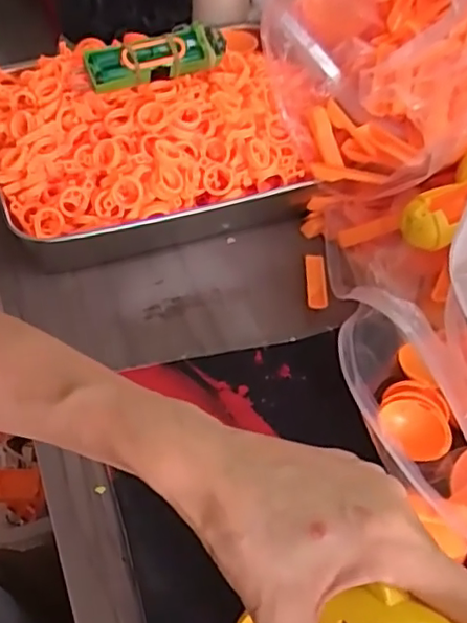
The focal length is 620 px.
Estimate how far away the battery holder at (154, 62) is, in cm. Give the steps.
Opposite edges: (85, 71), (225, 40)
Physical span ≈ 11.7 cm
Apparent span = √((225 - 85)² + (71 - 40)²) = 143 px
Distance = focal length · physical span / apparent span = 620 · 11.7 / 143 = 50.7 cm
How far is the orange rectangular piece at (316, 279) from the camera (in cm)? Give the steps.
Opposite edges: (315, 254), (318, 311)
Physical span ≈ 4.6 cm
Apparent span = √((318 - 315)² + (311 - 254)²) = 57 px
Distance = focal length · physical span / apparent span = 620 · 4.6 / 57 = 50.0 cm
